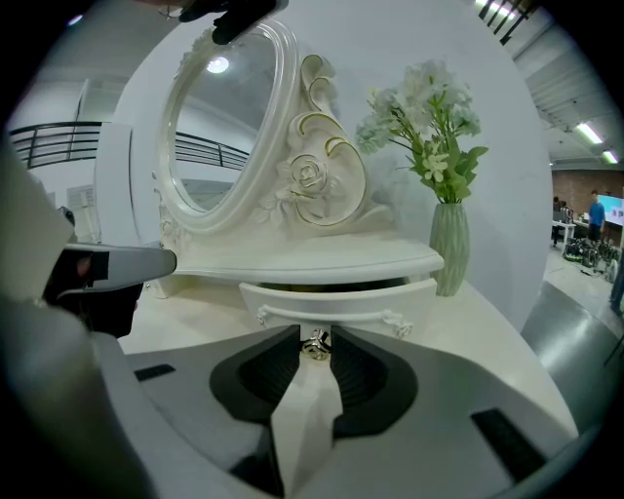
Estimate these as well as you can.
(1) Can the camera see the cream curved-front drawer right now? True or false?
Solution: True.
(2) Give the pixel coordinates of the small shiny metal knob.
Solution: (315, 346)
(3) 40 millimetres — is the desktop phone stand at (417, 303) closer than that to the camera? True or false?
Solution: I don't see the desktop phone stand anywhere in the frame.
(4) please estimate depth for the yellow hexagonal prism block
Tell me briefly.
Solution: I can't tell, because I don't see any yellow hexagonal prism block.
